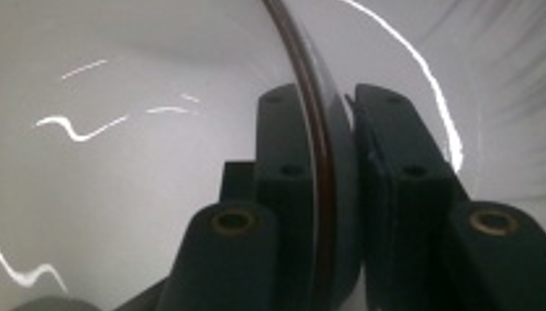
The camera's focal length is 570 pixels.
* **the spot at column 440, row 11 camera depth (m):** 0.146
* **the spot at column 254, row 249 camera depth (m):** 0.064
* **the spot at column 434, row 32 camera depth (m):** 0.149
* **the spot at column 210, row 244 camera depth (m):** 0.066
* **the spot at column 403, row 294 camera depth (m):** 0.077
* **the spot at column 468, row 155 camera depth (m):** 0.144
